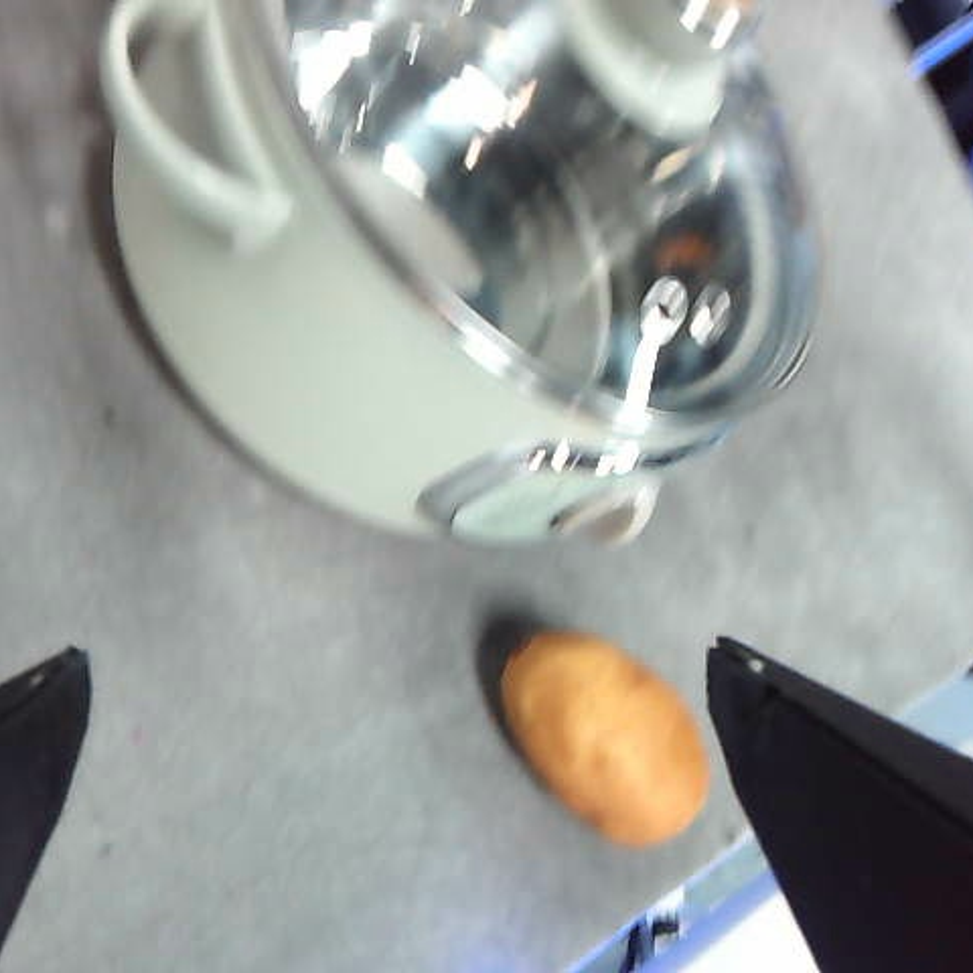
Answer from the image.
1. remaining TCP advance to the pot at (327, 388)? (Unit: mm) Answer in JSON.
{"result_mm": 157}
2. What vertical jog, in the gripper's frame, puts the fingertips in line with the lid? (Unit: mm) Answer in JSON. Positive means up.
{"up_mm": 54}
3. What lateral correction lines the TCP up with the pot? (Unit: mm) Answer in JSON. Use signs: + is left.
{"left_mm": 22}
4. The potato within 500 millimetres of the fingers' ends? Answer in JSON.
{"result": true}
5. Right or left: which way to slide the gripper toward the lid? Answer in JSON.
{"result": "right"}
